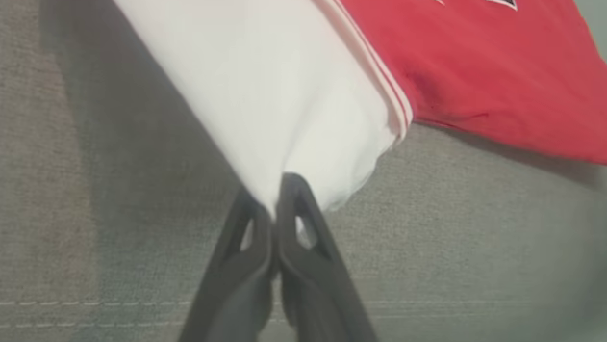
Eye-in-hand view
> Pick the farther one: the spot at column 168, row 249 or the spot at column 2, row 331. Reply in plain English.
That's the spot at column 168, row 249.
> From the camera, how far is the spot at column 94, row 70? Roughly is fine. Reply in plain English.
148 mm from the camera.
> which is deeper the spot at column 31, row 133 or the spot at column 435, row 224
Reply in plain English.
The spot at column 435, row 224, I'd say.
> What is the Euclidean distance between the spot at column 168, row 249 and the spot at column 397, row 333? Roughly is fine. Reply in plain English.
Around 118 mm, point to point.
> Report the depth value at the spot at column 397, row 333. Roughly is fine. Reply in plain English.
It's about 219 mm away.
